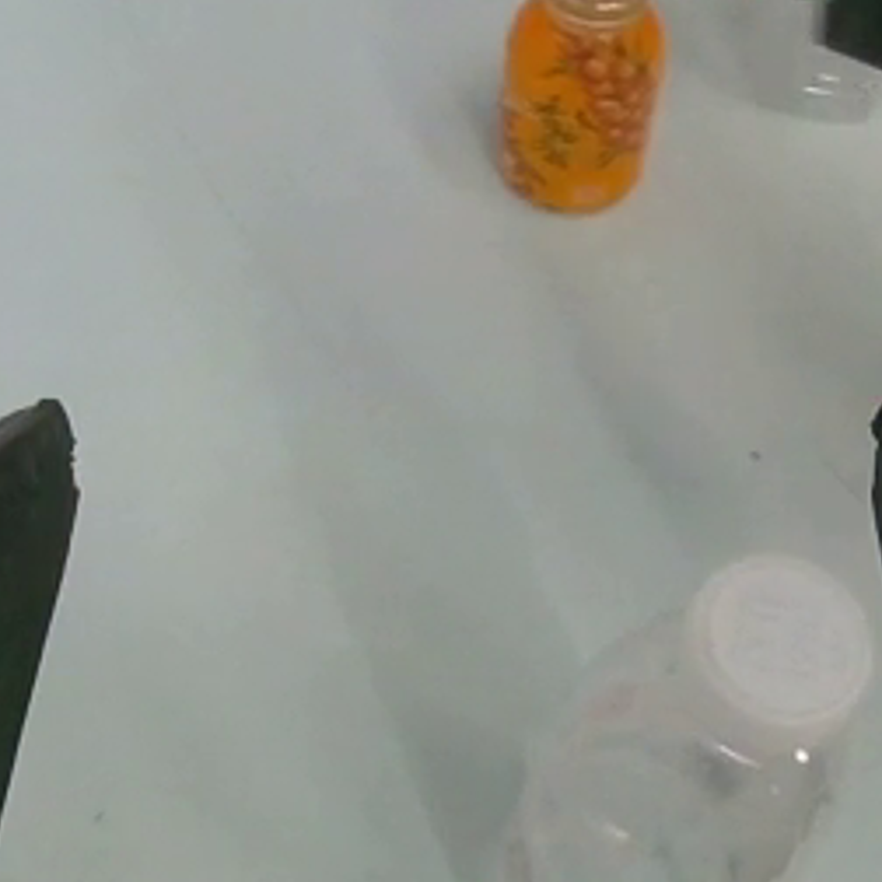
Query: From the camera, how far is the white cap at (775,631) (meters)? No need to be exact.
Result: 0.23m.
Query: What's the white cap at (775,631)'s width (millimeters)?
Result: 32mm.
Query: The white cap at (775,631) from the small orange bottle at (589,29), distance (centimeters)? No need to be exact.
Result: 31cm.
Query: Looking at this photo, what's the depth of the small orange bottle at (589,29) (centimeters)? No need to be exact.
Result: 51cm.
